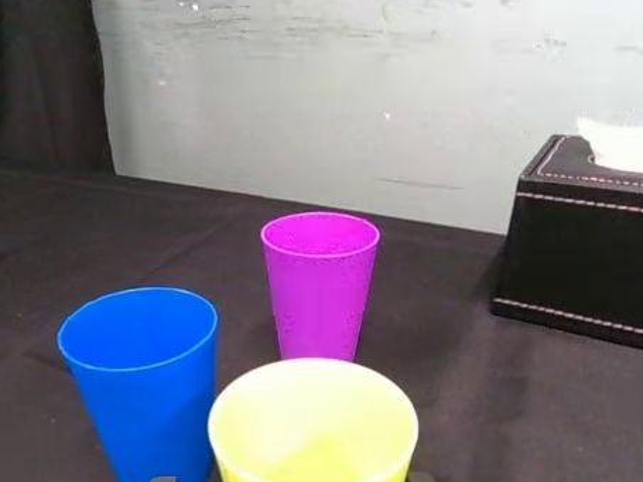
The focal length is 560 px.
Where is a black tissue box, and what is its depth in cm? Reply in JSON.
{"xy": [611, 255], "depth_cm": 32.1}
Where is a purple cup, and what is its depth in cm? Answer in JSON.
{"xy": [320, 284], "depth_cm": 28.4}
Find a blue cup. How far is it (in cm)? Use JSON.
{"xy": [140, 382], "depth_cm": 20.1}
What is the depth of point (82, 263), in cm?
47.9
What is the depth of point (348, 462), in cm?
19.6
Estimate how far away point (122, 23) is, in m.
0.93
